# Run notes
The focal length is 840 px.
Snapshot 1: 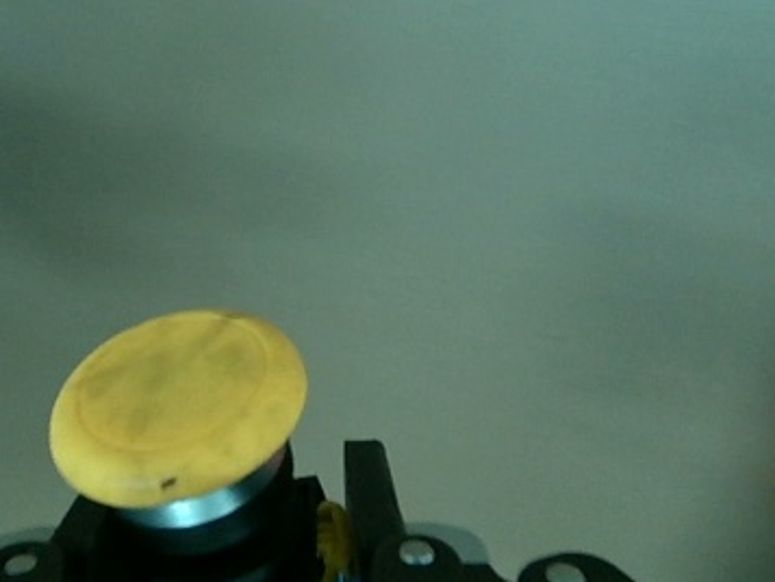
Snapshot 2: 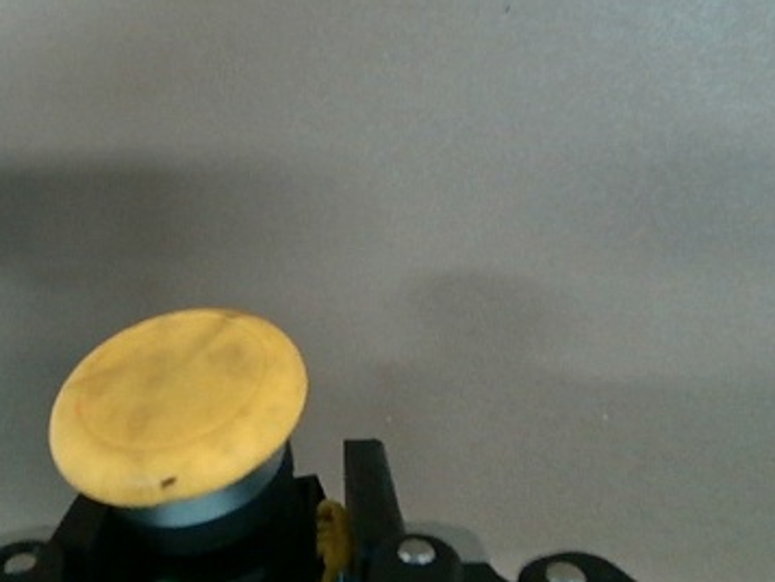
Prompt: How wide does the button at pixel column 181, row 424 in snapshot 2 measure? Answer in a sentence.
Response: Measured across, the button at pixel column 181, row 424 in snapshot 2 comes to 39 mm.

